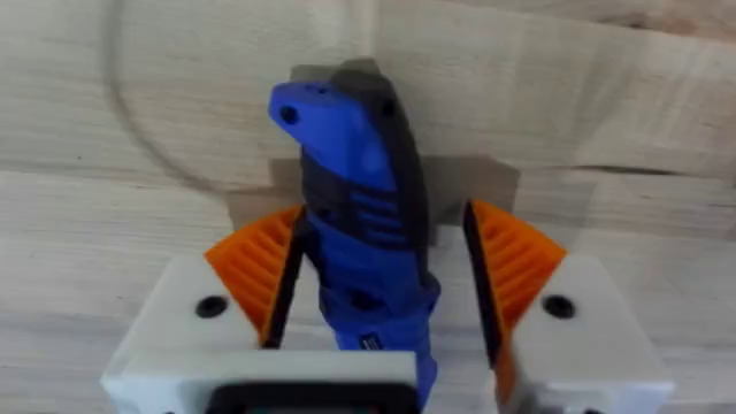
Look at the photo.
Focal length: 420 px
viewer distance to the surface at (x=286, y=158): 18.6 centimetres.
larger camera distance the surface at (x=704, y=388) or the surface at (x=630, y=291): The surface at (x=704, y=388).
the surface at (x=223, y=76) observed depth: 16.6 centimetres.
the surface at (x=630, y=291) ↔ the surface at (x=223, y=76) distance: 24.0 centimetres.
